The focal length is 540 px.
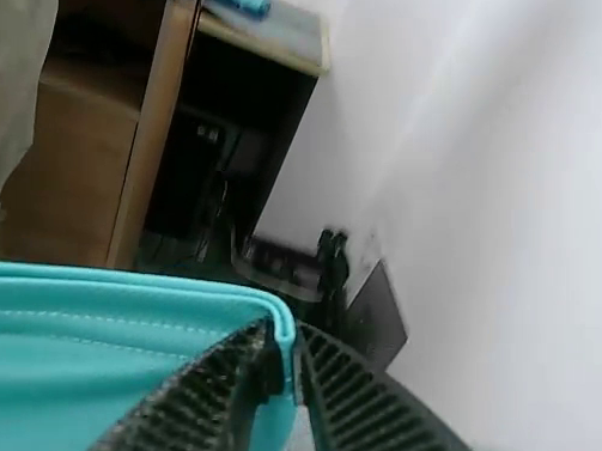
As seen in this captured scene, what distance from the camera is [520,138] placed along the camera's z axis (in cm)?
74.8

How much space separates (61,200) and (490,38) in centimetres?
69.5

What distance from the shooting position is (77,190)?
0.795 m

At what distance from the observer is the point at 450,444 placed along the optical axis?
88mm

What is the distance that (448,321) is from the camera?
0.806 metres

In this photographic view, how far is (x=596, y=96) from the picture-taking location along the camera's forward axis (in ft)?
2.092

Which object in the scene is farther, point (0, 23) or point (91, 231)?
point (91, 231)

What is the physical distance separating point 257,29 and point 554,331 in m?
0.827

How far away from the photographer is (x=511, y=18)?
32.15 inches

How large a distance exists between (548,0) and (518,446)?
586 mm

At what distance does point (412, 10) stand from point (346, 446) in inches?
42.76

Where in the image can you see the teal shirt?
[77,345]

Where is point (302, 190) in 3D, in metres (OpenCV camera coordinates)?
(0.003, -0.079, 1.240)

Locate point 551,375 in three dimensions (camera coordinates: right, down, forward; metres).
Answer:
(0.285, 0.171, 0.613)

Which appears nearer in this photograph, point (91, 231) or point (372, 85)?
point (91, 231)

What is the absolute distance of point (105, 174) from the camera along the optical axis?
78.9cm

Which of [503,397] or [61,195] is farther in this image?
[61,195]

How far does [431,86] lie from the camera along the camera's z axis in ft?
3.207
